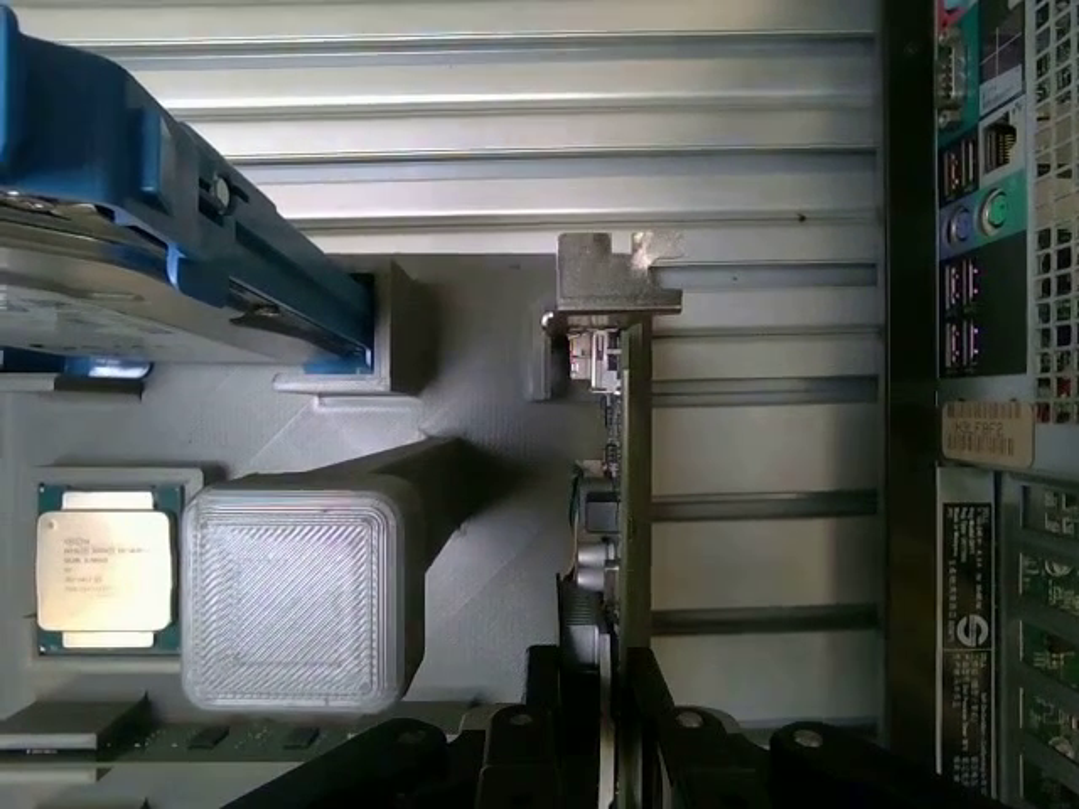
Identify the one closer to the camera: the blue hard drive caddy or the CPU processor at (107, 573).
The blue hard drive caddy
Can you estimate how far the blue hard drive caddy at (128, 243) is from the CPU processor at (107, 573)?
~6.3 inches
